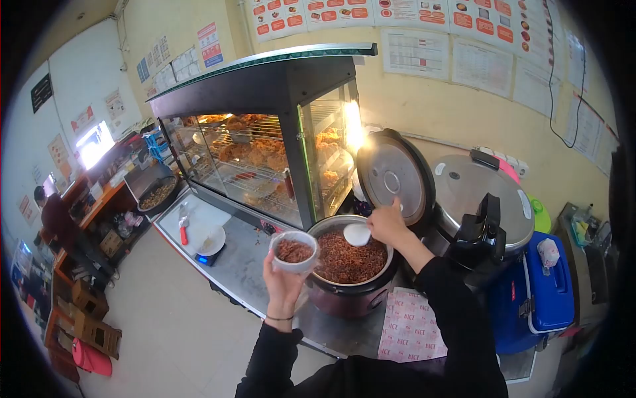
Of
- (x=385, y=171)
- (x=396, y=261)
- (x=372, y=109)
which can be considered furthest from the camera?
(x=372, y=109)

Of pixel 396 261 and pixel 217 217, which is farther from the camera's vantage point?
pixel 217 217

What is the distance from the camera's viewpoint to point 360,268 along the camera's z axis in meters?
0.49

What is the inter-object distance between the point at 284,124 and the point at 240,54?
2.936 feet

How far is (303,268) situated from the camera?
38.5 cm

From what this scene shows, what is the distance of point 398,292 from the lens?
57.6 centimetres

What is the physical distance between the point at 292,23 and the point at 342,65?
55.3cm

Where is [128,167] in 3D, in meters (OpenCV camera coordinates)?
(-2.119, -0.346, 1.607)

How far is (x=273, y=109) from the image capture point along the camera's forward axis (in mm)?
390

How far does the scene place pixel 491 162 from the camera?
46.0 centimetres

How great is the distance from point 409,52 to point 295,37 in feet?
1.79

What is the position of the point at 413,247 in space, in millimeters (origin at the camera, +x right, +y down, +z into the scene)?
(187, 94, 345)

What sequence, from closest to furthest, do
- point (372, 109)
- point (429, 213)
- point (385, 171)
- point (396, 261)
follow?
1. point (429, 213)
2. point (396, 261)
3. point (385, 171)
4. point (372, 109)

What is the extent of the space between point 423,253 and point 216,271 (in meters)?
0.70

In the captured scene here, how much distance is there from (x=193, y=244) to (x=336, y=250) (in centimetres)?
65.2

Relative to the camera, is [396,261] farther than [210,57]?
No

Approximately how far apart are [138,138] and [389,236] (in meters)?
2.91

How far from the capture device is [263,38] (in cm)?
82.6

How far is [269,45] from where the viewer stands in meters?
0.85

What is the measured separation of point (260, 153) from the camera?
671mm

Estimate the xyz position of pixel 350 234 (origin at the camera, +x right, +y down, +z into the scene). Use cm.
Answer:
(9.4, 9.3, 50.9)

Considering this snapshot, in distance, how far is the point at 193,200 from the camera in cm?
103.8
